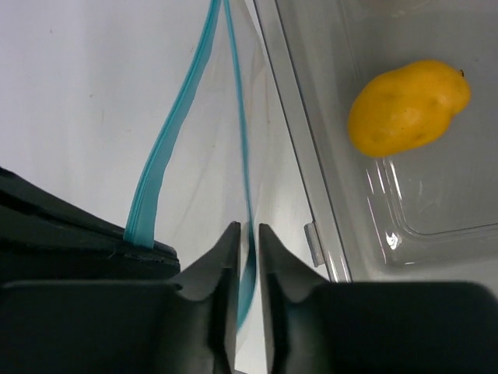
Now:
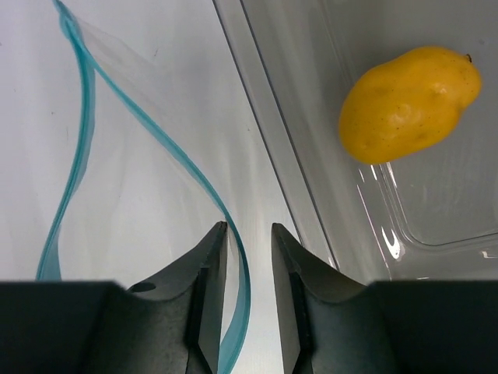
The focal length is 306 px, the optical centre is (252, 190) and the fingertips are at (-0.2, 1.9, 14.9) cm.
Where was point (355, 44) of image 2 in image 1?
[368, 53]
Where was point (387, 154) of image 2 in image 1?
[390, 150]
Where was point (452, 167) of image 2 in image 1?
[445, 166]
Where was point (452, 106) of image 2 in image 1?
[446, 112]
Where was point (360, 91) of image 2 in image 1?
[369, 93]
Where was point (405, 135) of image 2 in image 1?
[407, 134]
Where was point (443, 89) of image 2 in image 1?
[441, 98]
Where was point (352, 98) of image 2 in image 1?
[362, 98]
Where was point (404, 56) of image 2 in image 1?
[408, 66]
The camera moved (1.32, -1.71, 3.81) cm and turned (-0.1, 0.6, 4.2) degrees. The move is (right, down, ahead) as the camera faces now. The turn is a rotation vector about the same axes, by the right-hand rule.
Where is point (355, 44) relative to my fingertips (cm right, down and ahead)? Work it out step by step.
Same point in image 1: (368, 53)
Lens distortion: small
Without the rotation = (368, 53) rotated by (0.1, -0.6, -4.2) degrees = (354, 45)
Shift in x = 354 - 355 = -1 px, too small to triangulate
Depth by eye: about 24.4 cm
Right of the camera: about 8.4 cm
Down from the camera: about -11.7 cm
Offset = (right, down, depth) - fingertips = (8.4, -11.7, 24.4) - (-0.2, 1.9, 14.9) = (8.6, -13.6, 9.5) cm
Between the fingers? no
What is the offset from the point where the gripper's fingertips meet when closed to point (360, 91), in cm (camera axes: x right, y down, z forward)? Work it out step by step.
Same point in image 1: (369, 93)
Lens distortion: small
Without the rotation = (369, 93) rotated by (0.1, -0.6, -4.2) degrees = (358, 85)
Shift in y = 85 - 91 = -6 px, too small to triangulate
Depth by eye: about 20.6 cm
Right of the camera = (x - centre x) * depth / focal length = (360 - 252) * 20.6 / 306 = 7.3 cm
Down from the camera = (y - centre y) * depth / focal length = (91 - 190) * 20.6 / 306 = -6.7 cm
Offset = (right, down, depth) - fingertips = (7.3, -6.7, 20.6) - (-0.2, 1.9, 14.9) = (7.5, -8.6, 5.7) cm
Between the fingers? no
